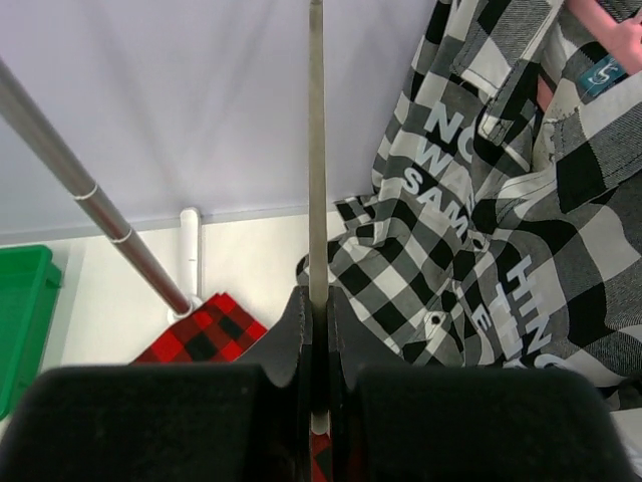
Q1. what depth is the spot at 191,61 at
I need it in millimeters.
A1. 433 millimeters

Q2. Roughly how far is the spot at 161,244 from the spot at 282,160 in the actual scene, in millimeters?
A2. 256 millimeters

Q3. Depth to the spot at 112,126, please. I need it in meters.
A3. 0.498 meters

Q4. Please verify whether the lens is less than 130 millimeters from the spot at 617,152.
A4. No

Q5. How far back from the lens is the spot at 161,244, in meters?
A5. 0.658 meters

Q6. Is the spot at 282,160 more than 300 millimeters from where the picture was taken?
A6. Yes

